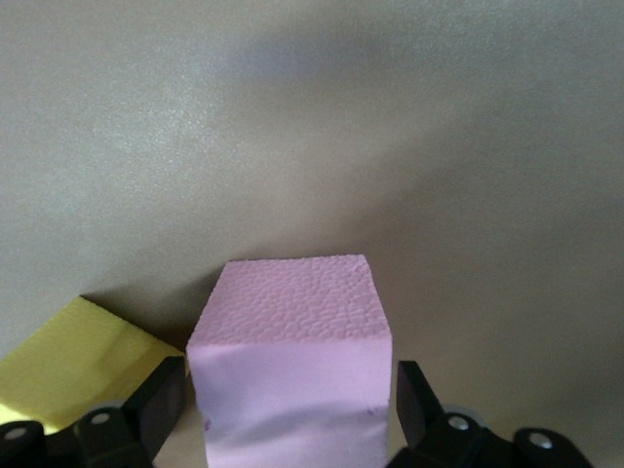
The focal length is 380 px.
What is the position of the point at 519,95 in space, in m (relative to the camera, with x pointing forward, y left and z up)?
(0.142, -0.077, 0.054)

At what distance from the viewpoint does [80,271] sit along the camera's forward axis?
163 mm

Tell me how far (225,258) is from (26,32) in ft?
0.35

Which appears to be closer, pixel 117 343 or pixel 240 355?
pixel 240 355

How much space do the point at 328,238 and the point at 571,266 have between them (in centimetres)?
10.9

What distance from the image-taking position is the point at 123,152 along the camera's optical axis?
146 mm

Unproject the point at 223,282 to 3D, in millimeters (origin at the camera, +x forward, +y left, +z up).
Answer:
(146, 35, -17)

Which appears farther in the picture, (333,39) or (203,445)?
(203,445)

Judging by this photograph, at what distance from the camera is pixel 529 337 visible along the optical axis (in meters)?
0.18

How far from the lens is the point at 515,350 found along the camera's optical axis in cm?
18.1

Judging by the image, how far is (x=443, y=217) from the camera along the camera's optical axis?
0.16m

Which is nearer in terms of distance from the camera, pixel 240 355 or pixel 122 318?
pixel 240 355

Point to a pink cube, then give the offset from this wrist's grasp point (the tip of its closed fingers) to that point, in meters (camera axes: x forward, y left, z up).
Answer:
(291, 362), offset (-0.054, -0.003, 0.026)

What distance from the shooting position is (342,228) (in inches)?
6.24

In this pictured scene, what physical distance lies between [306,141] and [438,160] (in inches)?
2.07

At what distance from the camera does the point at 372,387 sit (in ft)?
0.37

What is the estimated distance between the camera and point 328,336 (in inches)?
4.33

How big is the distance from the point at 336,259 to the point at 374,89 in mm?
68
